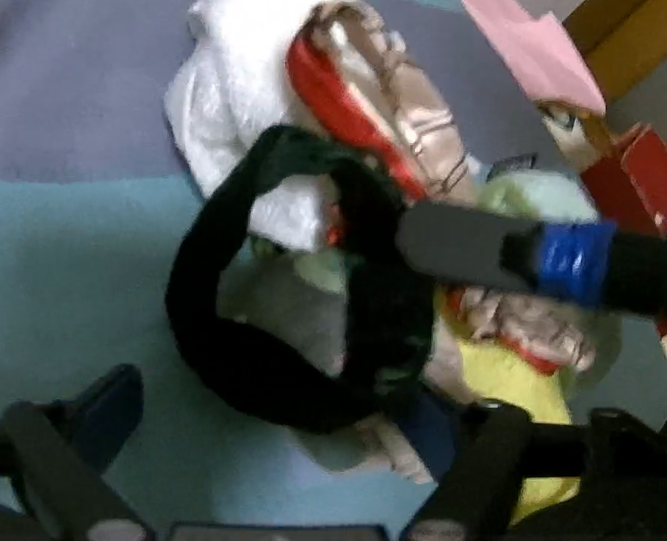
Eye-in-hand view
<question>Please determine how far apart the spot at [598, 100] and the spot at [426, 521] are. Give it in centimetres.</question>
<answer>81.6 centimetres</answer>
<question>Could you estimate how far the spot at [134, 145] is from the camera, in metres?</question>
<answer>0.198 metres</answer>
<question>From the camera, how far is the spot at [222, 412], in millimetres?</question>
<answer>170 millimetres</answer>
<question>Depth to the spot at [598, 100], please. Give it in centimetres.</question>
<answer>72.6 centimetres</answer>
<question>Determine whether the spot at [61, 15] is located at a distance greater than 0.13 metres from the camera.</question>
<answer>yep</answer>
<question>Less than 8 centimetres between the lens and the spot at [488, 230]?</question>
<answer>nope</answer>
